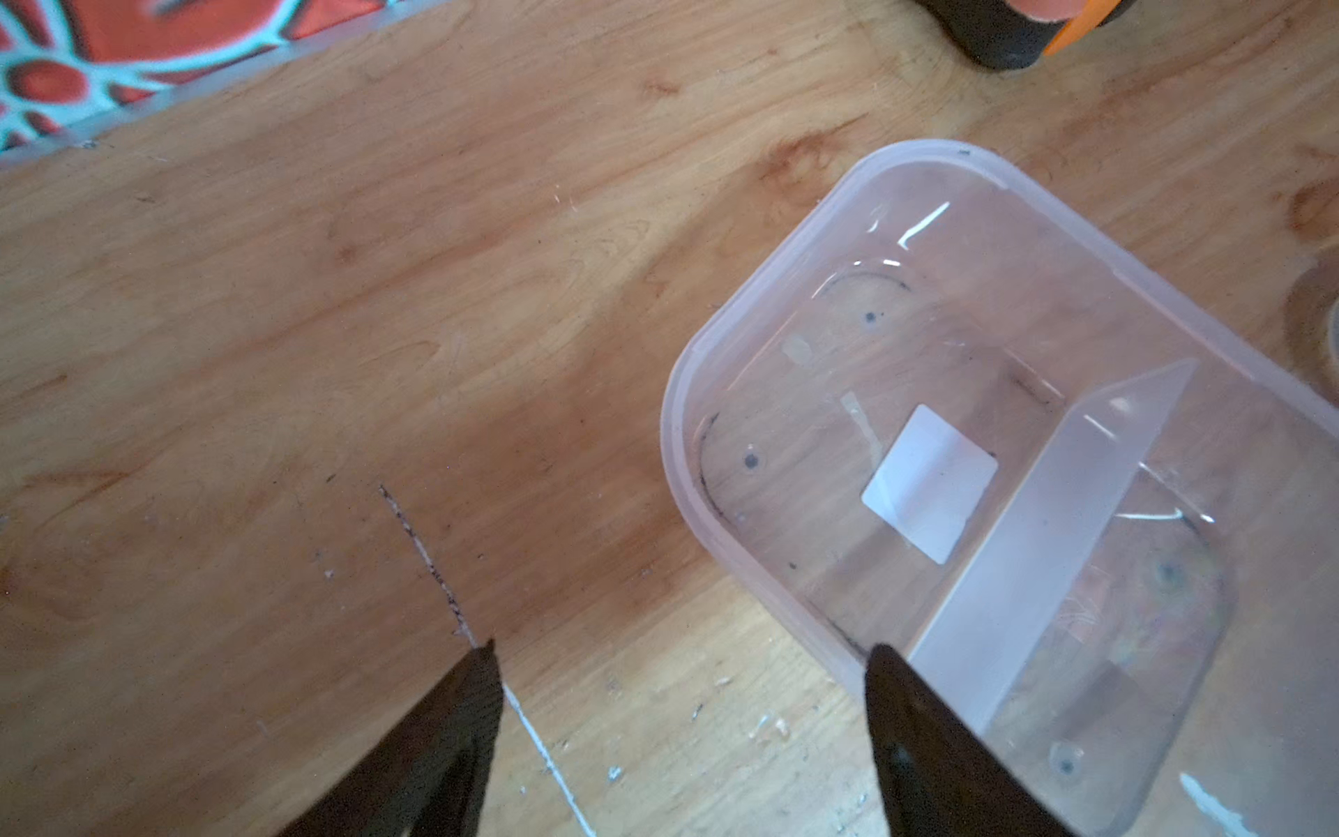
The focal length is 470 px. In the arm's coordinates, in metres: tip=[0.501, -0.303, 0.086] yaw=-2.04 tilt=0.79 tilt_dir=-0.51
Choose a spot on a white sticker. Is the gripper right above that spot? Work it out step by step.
White sticker: pixel (932, 478)
Spot straight below the gripper: (670, 631)
Gap right in the picture ≈ 0.097 m
Gap up in the picture ≈ 0.048 m
Picture right, in the arm's axes = (cos(yaw), sin(yaw)) = (cos(-2.04), sin(-2.04)) = (-0.452, -0.892)
Picture up, in the arm's axes = (-sin(yaw), cos(yaw)) = (0.892, -0.452)
Move = gap right × picture right + gap up × picture up = 0.097 × (-0.452, -0.892) + 0.048 × (0.892, -0.452) = (-0.001, -0.108) m
Target = tip + move = (0.501, -0.303) + (-0.001, -0.108) = (0.500, -0.411) m
Distance to move = √((-0.001)² + (-0.108)²) = 0.108 m
Lined up (within 0.02 m)? 0.108 ≥ 0.02, so no
